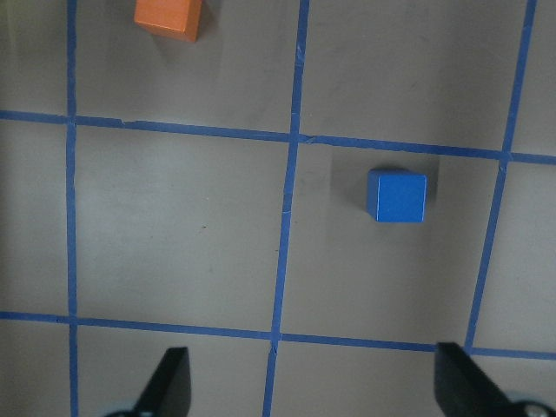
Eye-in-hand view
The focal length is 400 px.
[request] What distance is the surface at 215,198 from the camera at?
[reply] The estimated depth of the surface at 215,198 from the camera is 18.2 inches.
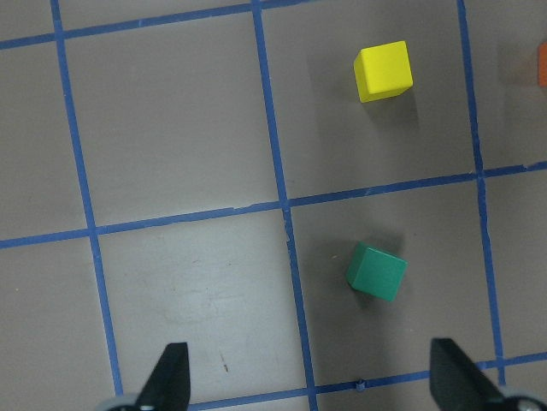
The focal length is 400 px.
[request] What distance is the surface at 520,345 from the camera at?
[reply] The estimated depth of the surface at 520,345 from the camera is 19.6 inches.
